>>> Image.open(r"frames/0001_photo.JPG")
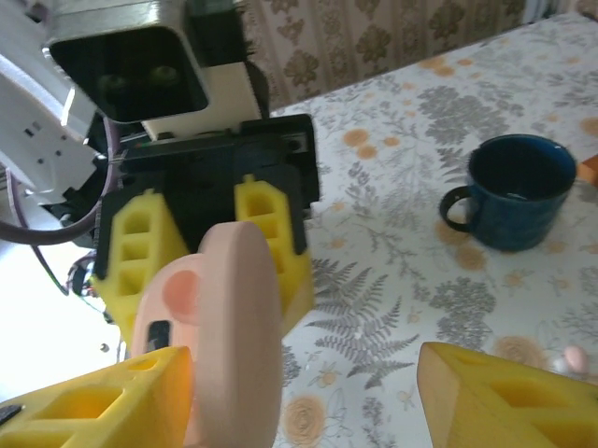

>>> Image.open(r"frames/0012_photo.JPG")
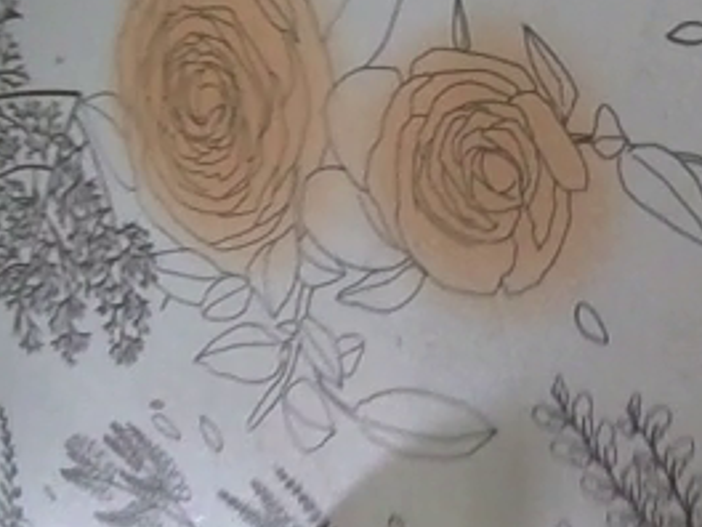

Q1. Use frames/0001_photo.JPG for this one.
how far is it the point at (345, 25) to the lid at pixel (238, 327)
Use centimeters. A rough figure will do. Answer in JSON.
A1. {"answer_cm": 69}

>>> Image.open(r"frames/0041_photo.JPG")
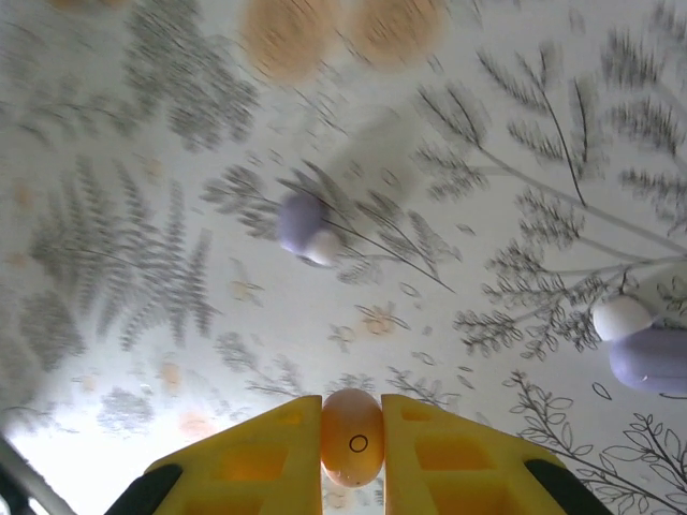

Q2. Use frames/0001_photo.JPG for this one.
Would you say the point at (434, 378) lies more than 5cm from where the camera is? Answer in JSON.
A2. {"answer": true}

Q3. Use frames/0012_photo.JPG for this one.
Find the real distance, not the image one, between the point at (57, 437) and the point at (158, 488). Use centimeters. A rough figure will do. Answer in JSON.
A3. {"answer_cm": 3}

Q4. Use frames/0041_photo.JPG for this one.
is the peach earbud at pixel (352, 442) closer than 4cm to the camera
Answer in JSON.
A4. {"answer": false}

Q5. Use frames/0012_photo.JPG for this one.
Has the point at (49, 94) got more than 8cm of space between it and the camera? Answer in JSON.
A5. {"answer": true}

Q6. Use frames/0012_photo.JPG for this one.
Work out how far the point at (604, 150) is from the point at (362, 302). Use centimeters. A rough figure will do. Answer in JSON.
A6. {"answer_cm": 4}

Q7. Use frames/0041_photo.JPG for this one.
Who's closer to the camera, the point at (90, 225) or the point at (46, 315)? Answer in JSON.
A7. {"answer": "point at (90, 225)"}

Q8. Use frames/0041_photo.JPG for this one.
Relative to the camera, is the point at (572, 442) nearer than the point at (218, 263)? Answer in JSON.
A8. {"answer": true}

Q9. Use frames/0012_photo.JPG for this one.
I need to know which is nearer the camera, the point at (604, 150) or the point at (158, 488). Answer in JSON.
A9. {"answer": "point at (604, 150)"}

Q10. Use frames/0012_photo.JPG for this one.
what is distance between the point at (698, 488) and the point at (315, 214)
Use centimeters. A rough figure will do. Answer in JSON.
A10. {"answer_cm": 6}

